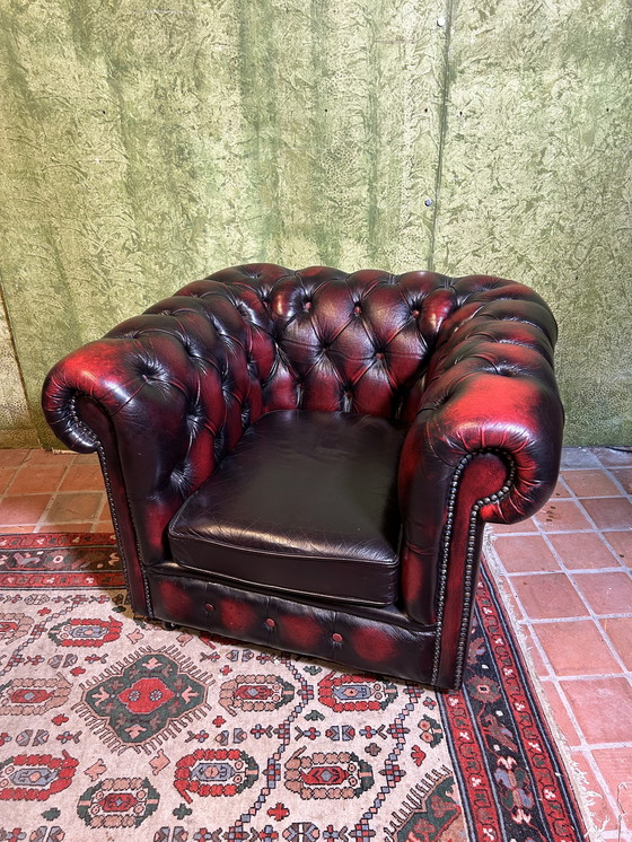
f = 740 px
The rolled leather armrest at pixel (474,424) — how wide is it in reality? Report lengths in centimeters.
~26 cm
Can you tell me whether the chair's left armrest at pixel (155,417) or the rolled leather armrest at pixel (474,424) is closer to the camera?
the rolled leather armrest
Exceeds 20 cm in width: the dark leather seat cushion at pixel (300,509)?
yes
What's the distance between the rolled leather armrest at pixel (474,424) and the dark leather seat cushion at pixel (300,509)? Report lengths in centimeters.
~41 cm
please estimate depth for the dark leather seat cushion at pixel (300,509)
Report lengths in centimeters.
~145 cm
